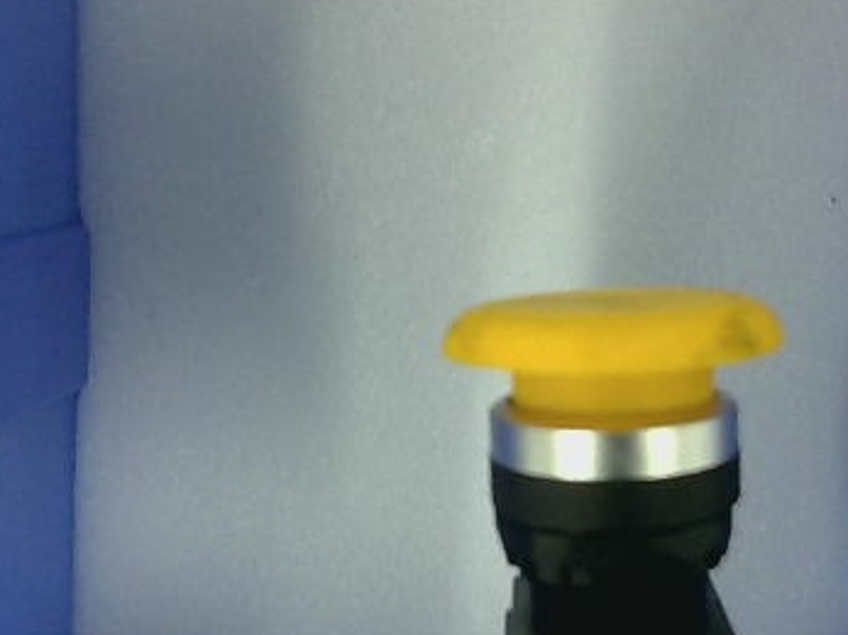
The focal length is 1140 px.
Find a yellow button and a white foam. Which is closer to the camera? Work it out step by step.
Yellow button: at (597, 357), depth ≈ 12.2 cm
White foam: at (414, 72), depth ≈ 22.6 cm
Comparison: 12.2 < 22.6
Answer: yellow button
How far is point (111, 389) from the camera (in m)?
0.23
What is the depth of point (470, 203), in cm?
23.3
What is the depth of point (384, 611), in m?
0.25
